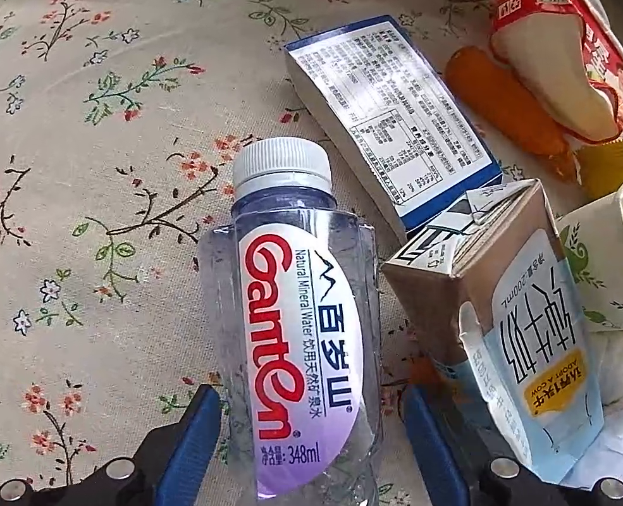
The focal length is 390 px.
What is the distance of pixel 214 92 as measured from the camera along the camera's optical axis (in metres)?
0.152

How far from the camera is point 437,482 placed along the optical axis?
0.078 metres

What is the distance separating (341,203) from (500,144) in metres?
0.093

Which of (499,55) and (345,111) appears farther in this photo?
(499,55)

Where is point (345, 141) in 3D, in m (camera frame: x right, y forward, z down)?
(0.013, 0.145, -0.043)

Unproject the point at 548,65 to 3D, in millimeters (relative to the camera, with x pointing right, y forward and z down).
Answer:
(110, 144, -92)

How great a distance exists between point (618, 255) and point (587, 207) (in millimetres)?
25

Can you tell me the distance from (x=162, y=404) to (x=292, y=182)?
0.089 meters

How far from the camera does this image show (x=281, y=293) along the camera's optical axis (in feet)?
0.287

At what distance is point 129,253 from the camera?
0.438 feet

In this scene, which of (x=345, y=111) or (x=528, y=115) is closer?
(x=345, y=111)

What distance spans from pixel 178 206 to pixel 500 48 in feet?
0.554

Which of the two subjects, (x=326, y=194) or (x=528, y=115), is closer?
(x=326, y=194)

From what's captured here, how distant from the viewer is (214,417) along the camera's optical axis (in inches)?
4.06

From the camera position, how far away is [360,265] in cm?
9.4

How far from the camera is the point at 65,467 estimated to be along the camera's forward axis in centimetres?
11.2

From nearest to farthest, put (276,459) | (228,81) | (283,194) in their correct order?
(276,459) → (283,194) → (228,81)

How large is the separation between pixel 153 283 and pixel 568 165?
20.1 cm

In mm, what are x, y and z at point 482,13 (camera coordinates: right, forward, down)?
(101, 186, -147)

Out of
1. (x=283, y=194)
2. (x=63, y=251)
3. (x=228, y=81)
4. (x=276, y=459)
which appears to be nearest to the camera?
(x=276, y=459)

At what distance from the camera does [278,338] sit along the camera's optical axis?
0.086 metres

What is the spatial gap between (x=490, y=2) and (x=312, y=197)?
0.634 ft

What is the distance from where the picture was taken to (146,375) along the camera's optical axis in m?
0.126
